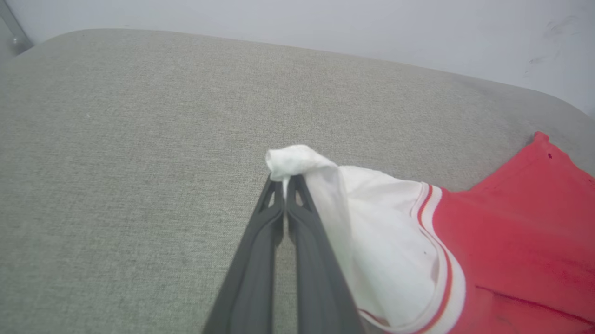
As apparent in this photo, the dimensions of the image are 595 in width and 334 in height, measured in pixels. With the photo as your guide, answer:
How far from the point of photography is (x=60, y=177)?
0.555ft

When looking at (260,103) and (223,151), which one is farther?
(260,103)

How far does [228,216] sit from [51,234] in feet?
0.38

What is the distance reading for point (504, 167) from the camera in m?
0.25

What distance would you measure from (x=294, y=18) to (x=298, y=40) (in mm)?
50

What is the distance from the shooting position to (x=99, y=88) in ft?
0.80

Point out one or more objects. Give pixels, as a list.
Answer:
- white sleeve (298, 160)

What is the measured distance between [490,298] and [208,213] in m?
0.21

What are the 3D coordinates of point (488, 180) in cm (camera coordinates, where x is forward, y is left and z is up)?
(23.1, -19.9, -2.2)

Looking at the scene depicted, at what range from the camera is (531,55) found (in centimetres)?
62.1

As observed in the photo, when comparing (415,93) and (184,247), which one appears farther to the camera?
(415,93)

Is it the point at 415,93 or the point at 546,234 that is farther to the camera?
the point at 415,93

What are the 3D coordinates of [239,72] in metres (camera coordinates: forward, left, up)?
(0.306, 0.077, 0.117)

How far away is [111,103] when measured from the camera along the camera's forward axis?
0.751ft

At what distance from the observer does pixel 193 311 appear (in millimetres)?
133

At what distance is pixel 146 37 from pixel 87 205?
320mm

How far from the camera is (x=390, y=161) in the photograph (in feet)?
0.76

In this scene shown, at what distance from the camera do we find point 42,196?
0.16m
